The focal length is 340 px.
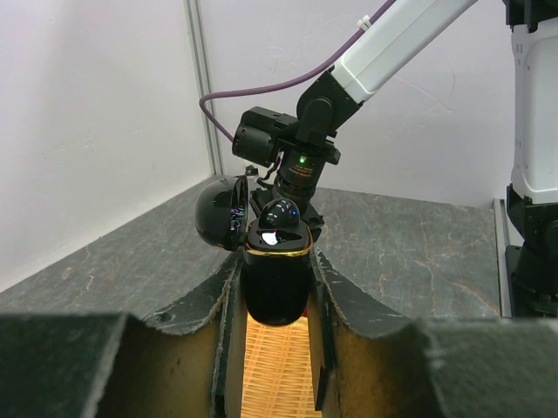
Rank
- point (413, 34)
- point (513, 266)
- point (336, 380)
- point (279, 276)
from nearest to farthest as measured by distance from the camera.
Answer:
point (336, 380) < point (279, 276) < point (413, 34) < point (513, 266)

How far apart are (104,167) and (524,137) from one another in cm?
73.1

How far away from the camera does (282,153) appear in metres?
0.449

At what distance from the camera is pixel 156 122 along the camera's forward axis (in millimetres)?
819

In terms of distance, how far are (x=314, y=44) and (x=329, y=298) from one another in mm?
783

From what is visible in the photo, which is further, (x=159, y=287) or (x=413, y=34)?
(x=159, y=287)

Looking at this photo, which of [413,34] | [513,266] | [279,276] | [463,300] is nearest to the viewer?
[279,276]

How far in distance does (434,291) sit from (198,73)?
78.0 centimetres

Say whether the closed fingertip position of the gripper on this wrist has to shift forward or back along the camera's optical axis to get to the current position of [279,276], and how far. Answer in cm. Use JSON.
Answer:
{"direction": "back", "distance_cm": 3.6}

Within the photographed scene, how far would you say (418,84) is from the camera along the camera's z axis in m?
0.703

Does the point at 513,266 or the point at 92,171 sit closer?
the point at 513,266

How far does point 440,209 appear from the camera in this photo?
70.4 cm

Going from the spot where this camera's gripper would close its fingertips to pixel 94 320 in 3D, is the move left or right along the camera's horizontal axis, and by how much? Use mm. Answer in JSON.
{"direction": "left", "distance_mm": 17}

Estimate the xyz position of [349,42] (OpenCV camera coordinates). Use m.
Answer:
(0.073, -0.189, 0.381)

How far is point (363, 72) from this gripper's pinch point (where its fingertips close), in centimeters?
29.2

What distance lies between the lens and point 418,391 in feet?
0.126

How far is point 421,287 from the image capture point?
1.612 feet

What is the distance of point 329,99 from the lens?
0.389 m

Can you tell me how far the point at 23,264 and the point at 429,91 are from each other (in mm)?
842

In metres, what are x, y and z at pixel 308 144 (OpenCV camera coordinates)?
(0.030, -0.081, 0.425)

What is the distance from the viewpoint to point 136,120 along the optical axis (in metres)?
0.768

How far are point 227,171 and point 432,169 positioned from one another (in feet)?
1.865

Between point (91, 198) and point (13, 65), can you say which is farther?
point (91, 198)

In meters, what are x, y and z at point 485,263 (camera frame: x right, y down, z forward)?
(0.316, 0.084, 0.533)

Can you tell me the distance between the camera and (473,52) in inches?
25.15

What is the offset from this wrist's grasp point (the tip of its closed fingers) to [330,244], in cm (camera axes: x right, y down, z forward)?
(8.4, 4.2, 46.4)

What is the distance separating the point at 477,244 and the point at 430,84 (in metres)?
0.335
